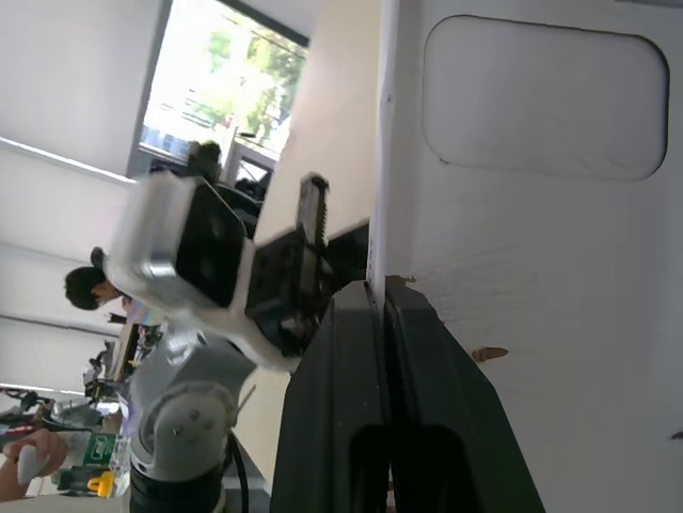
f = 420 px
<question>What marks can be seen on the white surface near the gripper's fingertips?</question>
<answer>Faint creases and small brown torn patches</answer>
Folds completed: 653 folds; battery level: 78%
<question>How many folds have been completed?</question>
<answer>653 folds</answer>
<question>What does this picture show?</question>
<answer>A close view of black gripper fingers at the edge of a white panel or box, with another robot arm alongside and a room with people behind it.</answer>
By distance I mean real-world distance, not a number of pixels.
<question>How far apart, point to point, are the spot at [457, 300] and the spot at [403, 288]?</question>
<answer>~3.4 centimeters</answer>
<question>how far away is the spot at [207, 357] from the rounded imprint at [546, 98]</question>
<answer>~19.8 centimeters</answer>
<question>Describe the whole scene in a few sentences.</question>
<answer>Black gripper fingers grip or rest against the edge of a white panel or box that has a rounded rectangular outline on it. Beside it is a white and grey robot arm with a dark gripper of its own. In the background, which appears turned on its side, there are people, cluttered tables and a bright window with greenery outside.</answer>
